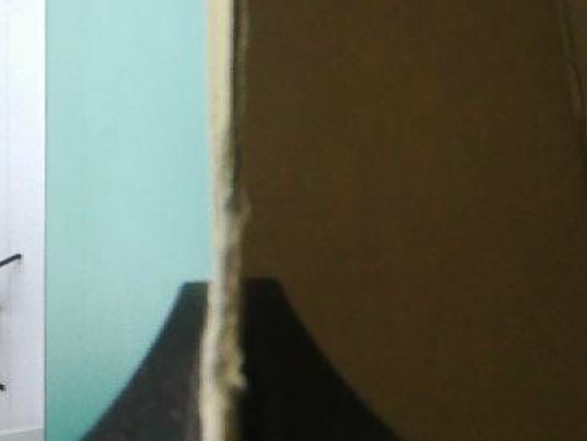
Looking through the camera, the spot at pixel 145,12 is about 52 cm away.
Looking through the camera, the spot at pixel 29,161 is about 238 cm away.
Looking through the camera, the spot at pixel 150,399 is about 9 cm away.
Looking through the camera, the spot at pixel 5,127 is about 249 cm away.
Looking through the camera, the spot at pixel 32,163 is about 236 cm away.
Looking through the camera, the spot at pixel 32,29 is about 240 cm away.
